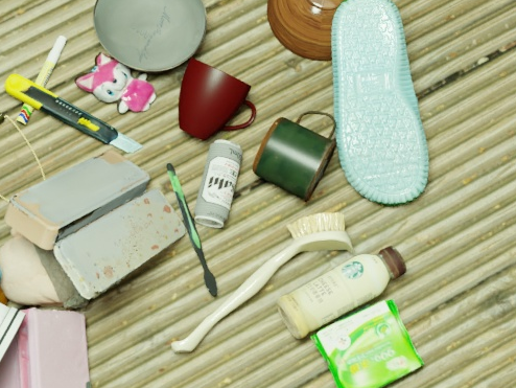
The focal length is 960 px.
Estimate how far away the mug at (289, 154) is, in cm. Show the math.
Edges: (309, 128), (281, 189)
Physical span across the view ≈ 8.4 cm
Span in pixels = √((309 − 281)² + (189 − 128)²) = 67 px
Depth = focal length × physical span / span in pixels = 960 × 8.4 / 67 = 120.4 cm
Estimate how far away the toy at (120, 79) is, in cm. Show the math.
Edges: (92, 68), (151, 105)
Physical span across the view ≈ 9.2 cm
Span in pixels = √((151 − 92)² + (105 − 68)²) = 70 px
Depth = focal length × physical span / span in pixels = 960 × 9.2 / 70 = 126.2 cm
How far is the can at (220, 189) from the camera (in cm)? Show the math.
Edges: (229, 140), (207, 227)
Physical span across the view ≈ 11.4 cm
Span in pixels = √((229 − 207)² + (227 − 140)²) = 90 px
Depth = focal length × physical span / span in pixels = 960 × 11.4 / 90 = 121.6 cm
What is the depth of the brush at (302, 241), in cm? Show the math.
Edges: (172, 343), (347, 231)
Physical span across the view ≈ 25.8 cm
Span in pixels = √((347 − 172)² + (343 − 231)²) = 208 px
Depth = focal length × physical span / span in pixels = 960 × 25.8 / 208 = 119.1 cm
